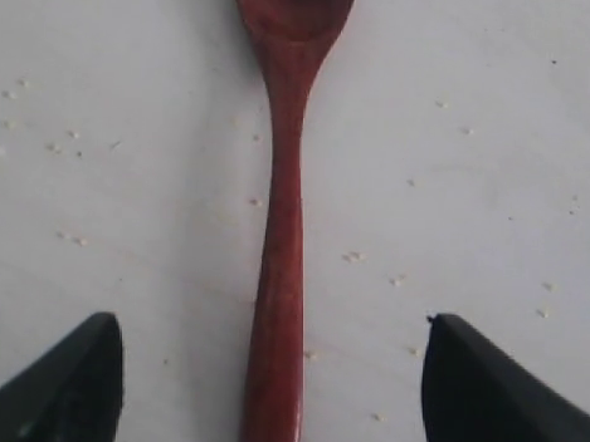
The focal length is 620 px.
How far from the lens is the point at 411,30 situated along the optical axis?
0.734 feet

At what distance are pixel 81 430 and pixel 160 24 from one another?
14.2 cm

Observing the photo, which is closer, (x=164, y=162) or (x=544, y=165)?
(x=164, y=162)

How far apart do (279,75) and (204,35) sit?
0.030m

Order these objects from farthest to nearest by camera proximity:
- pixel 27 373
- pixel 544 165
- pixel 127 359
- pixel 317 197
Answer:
pixel 544 165
pixel 317 197
pixel 127 359
pixel 27 373

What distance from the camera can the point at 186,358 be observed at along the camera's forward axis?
17.2cm

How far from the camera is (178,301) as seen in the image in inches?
6.93

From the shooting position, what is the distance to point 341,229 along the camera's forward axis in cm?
19.5

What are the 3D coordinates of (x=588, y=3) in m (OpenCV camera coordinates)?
(0.117, -0.087, 0.249)

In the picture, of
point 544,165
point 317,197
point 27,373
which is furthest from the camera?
point 544,165

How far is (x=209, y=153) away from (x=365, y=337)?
7.3cm

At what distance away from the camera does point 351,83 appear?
8.31 inches

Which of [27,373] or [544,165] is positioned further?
[544,165]

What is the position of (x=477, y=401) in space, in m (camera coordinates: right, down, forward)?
(0.027, 0.027, 0.096)

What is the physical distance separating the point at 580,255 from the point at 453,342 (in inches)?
5.12

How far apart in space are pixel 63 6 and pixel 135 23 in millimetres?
22

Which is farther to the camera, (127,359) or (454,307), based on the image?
(454,307)

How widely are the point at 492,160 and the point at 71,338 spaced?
161mm

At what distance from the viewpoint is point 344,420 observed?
0.179 meters

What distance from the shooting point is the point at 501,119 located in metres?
0.222

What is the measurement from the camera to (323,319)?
0.608ft

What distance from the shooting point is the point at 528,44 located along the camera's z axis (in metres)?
0.235

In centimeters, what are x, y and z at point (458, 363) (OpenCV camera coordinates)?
(2.6, 2.3, 10.2)
